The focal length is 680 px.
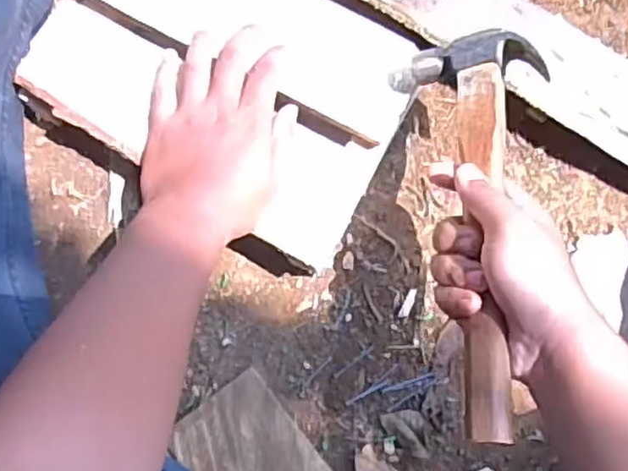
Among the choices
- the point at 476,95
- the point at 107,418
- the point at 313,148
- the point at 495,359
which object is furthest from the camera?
the point at 313,148

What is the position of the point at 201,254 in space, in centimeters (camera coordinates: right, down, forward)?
(-6.7, 1.2, 39.9)

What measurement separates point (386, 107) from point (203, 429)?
28.5 cm

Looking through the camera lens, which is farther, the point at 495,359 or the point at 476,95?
the point at 476,95

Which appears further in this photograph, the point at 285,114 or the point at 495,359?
the point at 285,114

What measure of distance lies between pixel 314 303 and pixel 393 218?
0.313 feet

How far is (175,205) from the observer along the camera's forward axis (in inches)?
16.43

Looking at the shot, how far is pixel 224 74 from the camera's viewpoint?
0.493m

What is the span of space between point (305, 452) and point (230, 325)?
0.114m

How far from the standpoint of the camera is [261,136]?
474mm

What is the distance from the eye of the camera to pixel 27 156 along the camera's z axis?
0.543 m

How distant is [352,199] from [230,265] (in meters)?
0.111

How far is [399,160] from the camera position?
57.5 cm

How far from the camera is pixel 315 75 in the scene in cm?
51.5

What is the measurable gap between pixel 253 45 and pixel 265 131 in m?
0.071

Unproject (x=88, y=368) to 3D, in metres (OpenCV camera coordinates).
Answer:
(-0.094, 0.056, 0.280)

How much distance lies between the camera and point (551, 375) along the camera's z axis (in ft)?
1.218

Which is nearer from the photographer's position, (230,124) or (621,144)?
(230,124)

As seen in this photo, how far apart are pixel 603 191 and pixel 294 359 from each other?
299 mm

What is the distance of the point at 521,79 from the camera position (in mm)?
554

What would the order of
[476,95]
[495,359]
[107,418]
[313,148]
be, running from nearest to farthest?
[107,418], [495,359], [476,95], [313,148]

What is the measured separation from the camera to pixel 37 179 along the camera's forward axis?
54.1cm

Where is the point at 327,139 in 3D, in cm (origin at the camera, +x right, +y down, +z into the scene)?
(1.0, -7.3, 52.2)
